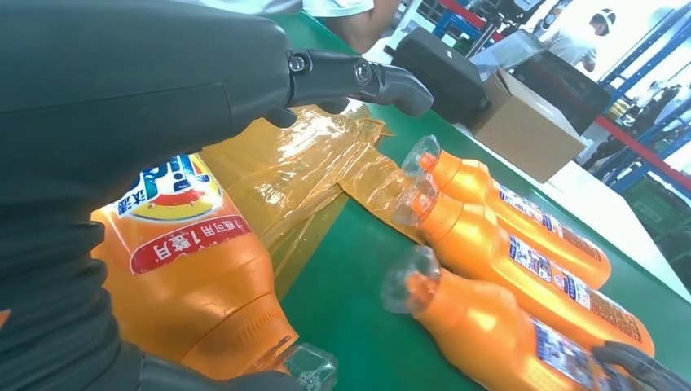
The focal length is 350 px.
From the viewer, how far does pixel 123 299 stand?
15.3 centimetres

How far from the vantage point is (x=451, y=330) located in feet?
0.878

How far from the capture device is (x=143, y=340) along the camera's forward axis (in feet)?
0.507

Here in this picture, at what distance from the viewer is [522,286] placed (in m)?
0.334

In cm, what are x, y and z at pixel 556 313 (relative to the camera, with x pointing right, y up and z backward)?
(20.0, -10.9, -33.1)

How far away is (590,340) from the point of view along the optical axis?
12.88 inches

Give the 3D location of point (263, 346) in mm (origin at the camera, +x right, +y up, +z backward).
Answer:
(-40, -70, -165)

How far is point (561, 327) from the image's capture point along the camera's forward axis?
33.0 centimetres

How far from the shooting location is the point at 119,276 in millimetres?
155

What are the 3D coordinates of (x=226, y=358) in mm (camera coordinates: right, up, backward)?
(-55, -73, -159)

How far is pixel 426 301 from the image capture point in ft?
0.891

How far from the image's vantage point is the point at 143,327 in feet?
0.501

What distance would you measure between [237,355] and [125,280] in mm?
60
